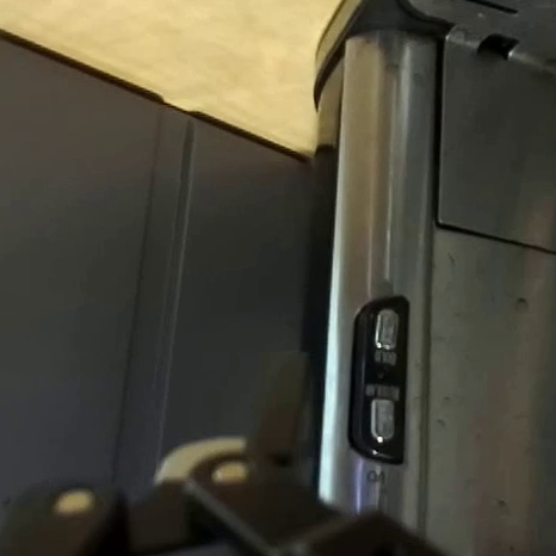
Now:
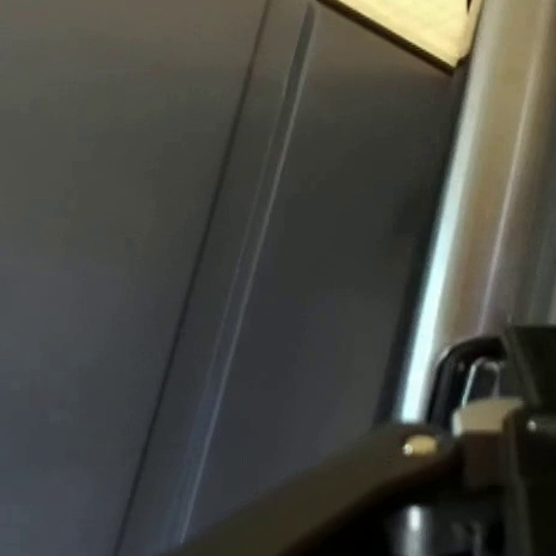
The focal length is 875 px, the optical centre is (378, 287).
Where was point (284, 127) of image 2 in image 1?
[183, 209]
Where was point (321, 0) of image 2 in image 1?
[198, 117]
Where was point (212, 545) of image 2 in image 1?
on the gripper
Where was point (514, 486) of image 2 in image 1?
on the gripper
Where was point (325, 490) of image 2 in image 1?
on the gripper
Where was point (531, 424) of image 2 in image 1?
on the gripper
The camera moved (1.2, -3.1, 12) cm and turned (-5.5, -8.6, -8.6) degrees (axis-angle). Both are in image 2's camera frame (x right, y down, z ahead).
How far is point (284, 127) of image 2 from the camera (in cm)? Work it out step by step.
Match in image 1: (183, 209)
Lens distortion: small
Corrected for the turn = (183, 209) rotated by (5.5, 8.6, 8.6) degrees = (335, 108)
Parallax in x = 335 - 284 = 51 px
Pixels from centre = 335 - 378 = -43 px
Depth = (focal length * move right - pixels from centre * move ahead) / parallax = (875 * 1.2 - (-43) * 12) / 51 = (1050 - (-516)) / 51 = 1566 / 51 = 30.7 cm
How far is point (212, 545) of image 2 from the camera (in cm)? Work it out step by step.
Match in image 1: it moves with the camera, so can't triangulate
Depth: about 9.9 cm
